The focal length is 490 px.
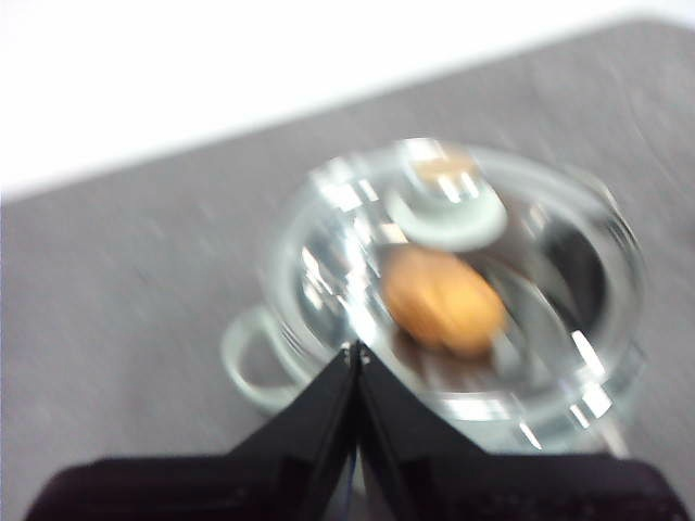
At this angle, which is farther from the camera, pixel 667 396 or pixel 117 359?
pixel 117 359

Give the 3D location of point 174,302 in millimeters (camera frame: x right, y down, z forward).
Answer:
(-186, 42, 507)

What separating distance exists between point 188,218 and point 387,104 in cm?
37.1

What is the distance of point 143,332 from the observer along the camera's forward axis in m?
0.48

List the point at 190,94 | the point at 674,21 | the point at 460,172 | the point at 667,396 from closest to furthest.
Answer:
the point at 460,172
the point at 667,396
the point at 190,94
the point at 674,21

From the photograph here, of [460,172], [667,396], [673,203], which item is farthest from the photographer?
[673,203]

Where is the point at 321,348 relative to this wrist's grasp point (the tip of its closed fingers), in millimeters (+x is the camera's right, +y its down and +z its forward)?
(-18, 22, 139)

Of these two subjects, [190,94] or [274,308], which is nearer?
[274,308]

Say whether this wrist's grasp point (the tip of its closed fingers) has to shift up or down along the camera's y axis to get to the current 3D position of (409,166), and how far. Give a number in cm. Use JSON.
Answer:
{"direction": "up", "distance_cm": 8.4}

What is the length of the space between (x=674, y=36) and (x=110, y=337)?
1048mm

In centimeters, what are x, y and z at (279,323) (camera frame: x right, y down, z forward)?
(-4.4, 3.7, 28.8)

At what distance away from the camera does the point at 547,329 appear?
383 mm

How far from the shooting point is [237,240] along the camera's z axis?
57.6cm

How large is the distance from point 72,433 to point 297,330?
0.818 feet

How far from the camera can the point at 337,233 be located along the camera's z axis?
0.39 m

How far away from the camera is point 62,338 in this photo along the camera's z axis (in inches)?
19.01

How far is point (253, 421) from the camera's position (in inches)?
15.58

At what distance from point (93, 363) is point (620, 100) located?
77.3 cm

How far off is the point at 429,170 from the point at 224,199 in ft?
1.36

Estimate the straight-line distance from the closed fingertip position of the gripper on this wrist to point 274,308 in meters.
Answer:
0.17

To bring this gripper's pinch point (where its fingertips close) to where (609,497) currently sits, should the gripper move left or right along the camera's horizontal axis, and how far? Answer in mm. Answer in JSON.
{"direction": "right", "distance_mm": 27}

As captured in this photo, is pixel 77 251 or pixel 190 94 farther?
pixel 190 94

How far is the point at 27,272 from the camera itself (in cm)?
56.6

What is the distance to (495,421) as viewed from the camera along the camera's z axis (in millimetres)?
238

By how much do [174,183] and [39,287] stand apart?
214 millimetres

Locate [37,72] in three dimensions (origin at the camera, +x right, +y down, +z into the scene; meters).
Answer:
(-0.412, -0.245, 0.640)

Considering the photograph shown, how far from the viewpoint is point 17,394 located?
435 millimetres
